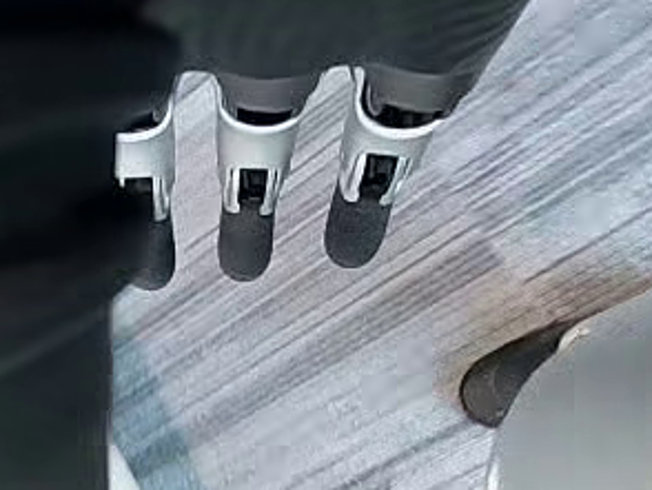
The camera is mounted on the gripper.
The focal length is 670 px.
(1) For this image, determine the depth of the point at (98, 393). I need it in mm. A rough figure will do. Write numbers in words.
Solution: seventy millimetres
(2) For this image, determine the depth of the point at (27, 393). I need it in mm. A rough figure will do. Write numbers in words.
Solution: sixty-one millimetres
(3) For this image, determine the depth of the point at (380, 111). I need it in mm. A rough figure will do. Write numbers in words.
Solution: one hundred thirty-two millimetres
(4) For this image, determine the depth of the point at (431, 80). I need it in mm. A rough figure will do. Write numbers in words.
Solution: one hundred nineteen millimetres
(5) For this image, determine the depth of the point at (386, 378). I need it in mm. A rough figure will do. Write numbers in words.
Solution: five hundred ninety-five millimetres
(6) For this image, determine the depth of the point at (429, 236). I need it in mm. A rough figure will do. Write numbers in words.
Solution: six hundred seven millimetres
